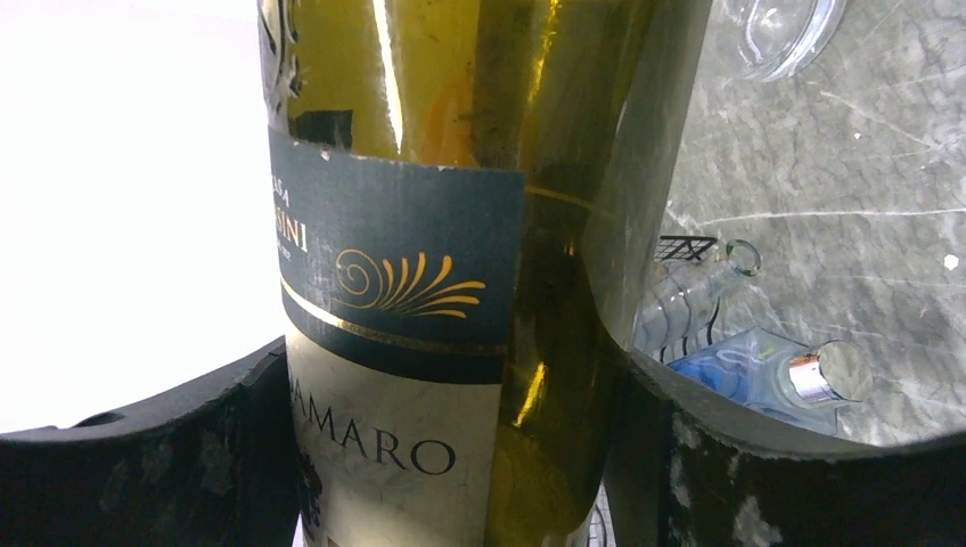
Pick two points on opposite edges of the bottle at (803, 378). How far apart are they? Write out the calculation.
Actual span ≈ 11.4 cm
Edges: (702, 349), (867, 397)
Span in pixels = √((867 − 702)² + (397 − 349)²) = 172 px
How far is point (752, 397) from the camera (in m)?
0.291
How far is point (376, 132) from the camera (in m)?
0.065
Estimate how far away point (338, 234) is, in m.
0.071
